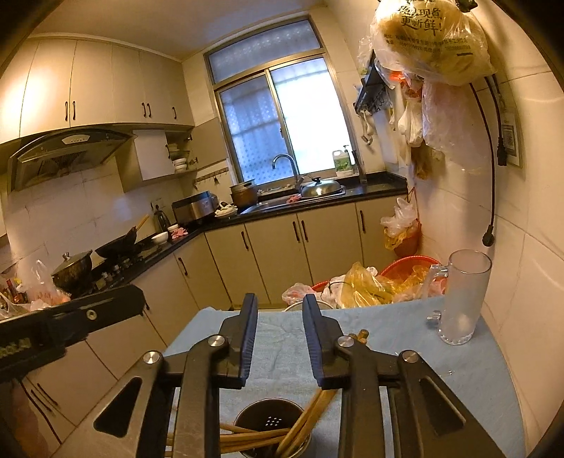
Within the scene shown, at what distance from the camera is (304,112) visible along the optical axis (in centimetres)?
165.3

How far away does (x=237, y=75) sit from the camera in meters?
1.607

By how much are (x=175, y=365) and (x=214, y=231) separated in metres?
1.543

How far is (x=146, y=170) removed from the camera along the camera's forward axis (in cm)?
133.5

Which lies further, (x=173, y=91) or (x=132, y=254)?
(x=173, y=91)

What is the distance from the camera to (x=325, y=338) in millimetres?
82

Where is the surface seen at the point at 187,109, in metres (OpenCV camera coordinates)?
(-0.882, -1.299, 1.675)

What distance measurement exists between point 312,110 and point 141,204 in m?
1.702

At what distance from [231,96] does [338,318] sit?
217.3cm

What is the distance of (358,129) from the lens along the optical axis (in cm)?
150.3

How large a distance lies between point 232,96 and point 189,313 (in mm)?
1979

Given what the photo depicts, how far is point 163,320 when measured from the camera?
108.2 cm

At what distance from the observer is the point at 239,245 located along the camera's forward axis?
153.3 cm

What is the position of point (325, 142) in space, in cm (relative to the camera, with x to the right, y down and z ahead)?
(41.7, -87.0, 170.5)

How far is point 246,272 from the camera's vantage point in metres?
1.618

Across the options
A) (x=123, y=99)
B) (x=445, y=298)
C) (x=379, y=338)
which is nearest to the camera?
(x=445, y=298)

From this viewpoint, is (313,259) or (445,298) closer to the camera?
(445,298)

